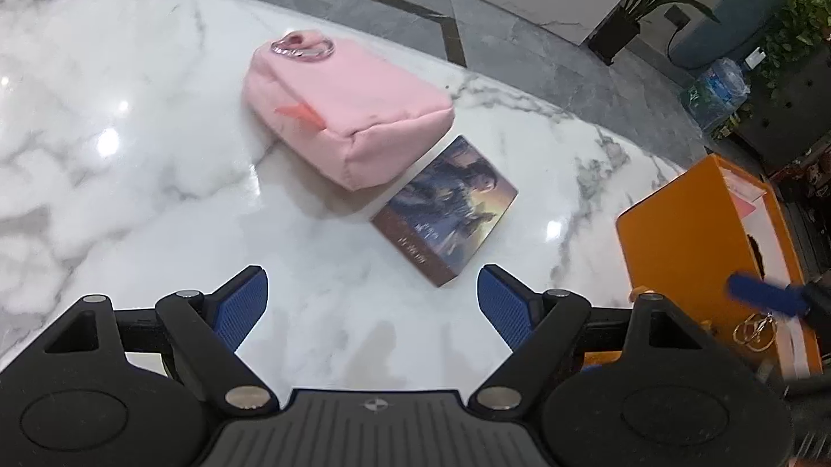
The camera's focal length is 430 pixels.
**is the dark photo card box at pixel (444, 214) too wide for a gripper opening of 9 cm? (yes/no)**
No

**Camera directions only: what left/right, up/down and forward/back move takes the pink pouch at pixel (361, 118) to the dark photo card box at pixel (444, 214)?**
5 cm to the right, then 5 cm down, then 5 cm forward

